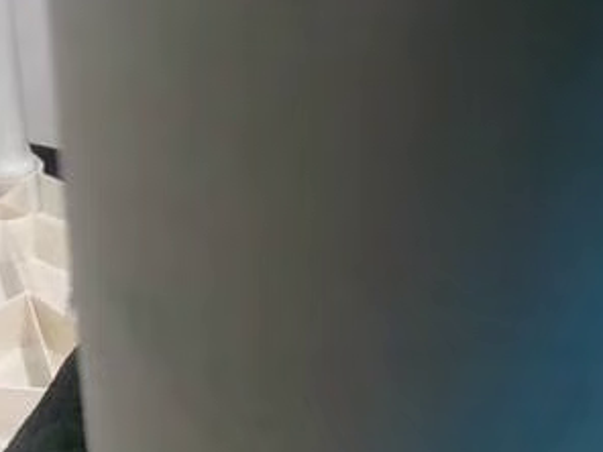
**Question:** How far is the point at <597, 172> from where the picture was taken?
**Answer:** ~4.8 cm

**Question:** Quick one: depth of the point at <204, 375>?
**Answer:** ~5.7 cm

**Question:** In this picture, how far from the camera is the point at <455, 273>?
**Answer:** ~5.0 cm

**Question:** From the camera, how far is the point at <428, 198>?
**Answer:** ~4.9 cm

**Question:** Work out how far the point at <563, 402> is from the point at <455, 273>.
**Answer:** ~1.1 cm

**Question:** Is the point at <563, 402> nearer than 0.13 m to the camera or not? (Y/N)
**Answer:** Y

